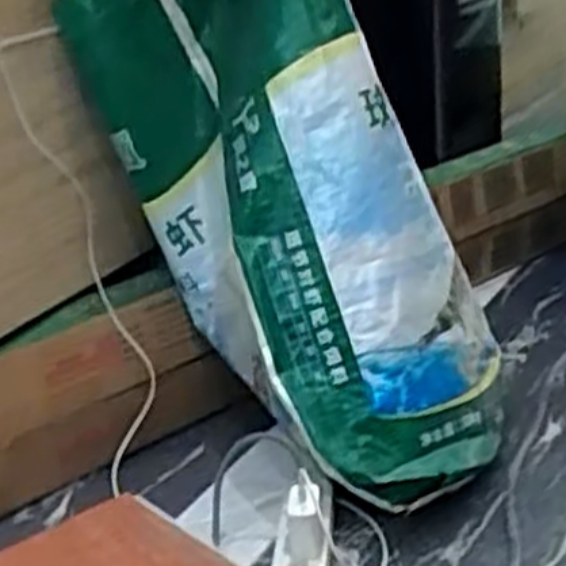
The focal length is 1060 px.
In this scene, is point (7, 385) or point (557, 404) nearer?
point (7, 385)

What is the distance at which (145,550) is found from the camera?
646 millimetres

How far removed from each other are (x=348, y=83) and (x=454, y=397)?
0.34m

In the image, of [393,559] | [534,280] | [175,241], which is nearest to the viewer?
[393,559]

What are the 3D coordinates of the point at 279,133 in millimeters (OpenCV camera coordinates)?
(-3, -149, 1067)

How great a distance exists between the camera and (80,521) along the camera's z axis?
0.69 m

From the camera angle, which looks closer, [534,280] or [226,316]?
[226,316]

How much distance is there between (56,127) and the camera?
110.8cm

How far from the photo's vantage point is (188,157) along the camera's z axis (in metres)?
1.19

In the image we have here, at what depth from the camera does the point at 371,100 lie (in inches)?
42.13

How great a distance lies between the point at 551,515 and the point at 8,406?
580 mm

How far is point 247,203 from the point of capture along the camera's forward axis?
1.08m

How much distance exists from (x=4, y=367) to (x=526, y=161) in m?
0.81

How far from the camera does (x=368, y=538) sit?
1064mm

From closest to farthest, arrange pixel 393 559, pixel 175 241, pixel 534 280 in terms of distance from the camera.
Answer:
pixel 393 559
pixel 175 241
pixel 534 280

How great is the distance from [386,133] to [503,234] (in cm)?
58.1

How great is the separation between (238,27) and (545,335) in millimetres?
605

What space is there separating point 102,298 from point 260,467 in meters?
0.27

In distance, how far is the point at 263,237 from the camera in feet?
3.58

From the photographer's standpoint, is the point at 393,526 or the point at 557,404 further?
the point at 557,404

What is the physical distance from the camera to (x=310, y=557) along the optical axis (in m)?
1.00

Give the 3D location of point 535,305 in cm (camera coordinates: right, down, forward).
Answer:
(35.9, 3.2, 151.0)

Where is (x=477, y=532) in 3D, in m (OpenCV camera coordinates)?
(0.196, 0.253, 1.061)
